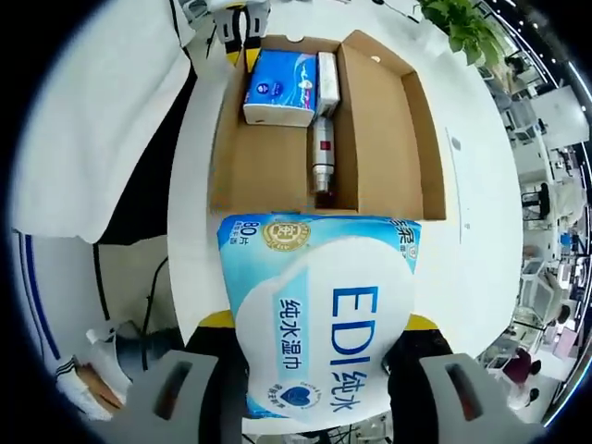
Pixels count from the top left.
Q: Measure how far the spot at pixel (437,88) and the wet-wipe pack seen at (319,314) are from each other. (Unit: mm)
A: 647 millimetres
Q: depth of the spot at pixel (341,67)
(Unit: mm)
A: 218 millimetres
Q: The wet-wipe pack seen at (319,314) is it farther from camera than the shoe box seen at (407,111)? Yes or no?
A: no
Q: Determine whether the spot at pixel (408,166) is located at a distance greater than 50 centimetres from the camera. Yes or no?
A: no
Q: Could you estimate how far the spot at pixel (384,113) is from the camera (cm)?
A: 23.6 centimetres
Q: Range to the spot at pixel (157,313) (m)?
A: 0.834 metres
